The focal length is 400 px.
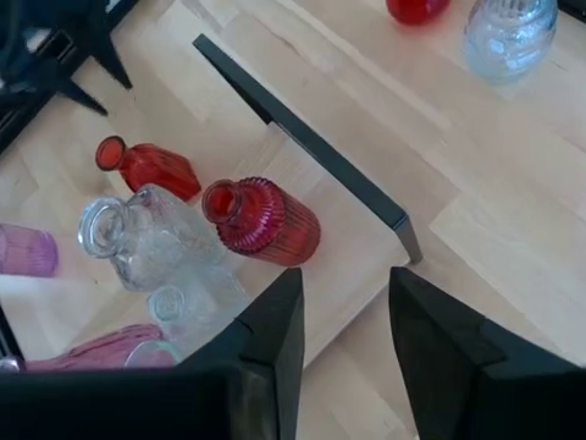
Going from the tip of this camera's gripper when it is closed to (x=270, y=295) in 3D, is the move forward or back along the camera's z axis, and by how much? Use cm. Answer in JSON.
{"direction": "back", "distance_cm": 2.5}

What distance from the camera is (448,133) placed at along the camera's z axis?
0.387m

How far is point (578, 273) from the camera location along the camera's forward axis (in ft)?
1.061

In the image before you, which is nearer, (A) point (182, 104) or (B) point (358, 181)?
(B) point (358, 181)

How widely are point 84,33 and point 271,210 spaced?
0.228 metres

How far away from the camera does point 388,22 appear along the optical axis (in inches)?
17.16

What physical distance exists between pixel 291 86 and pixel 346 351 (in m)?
0.300

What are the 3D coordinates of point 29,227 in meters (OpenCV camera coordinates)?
(-0.351, 0.011, 0.540)

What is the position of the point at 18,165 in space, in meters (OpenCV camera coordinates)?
(-0.416, -0.083, 0.615)

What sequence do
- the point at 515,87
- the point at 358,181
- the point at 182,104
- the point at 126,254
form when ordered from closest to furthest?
the point at 358,181, the point at 126,254, the point at 515,87, the point at 182,104

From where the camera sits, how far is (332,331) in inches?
13.68

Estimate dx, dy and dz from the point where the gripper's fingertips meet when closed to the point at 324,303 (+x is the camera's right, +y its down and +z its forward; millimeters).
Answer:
(13, 56, 245)

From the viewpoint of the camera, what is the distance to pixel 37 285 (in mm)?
548

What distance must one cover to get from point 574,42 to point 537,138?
3.98 inches

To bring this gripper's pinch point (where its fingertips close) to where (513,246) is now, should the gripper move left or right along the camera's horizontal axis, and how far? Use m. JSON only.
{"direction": "right", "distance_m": 0.182}

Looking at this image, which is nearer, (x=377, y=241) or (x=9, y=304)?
(x=377, y=241)

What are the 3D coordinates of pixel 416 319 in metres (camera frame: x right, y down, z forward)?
(0.026, 0.021, 0.082)

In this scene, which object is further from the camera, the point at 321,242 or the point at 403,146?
the point at 403,146

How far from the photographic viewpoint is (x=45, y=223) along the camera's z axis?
567mm

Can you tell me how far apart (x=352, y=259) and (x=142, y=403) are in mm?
323

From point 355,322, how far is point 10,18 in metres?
0.368

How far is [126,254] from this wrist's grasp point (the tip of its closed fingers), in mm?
240

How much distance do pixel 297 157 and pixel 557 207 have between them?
0.240 m

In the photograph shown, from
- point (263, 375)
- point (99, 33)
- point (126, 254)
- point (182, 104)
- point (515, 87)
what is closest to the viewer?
point (263, 375)

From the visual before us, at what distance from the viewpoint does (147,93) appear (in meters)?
0.547

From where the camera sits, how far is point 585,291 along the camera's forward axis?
0.319 metres

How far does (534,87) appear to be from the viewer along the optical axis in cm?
36.7
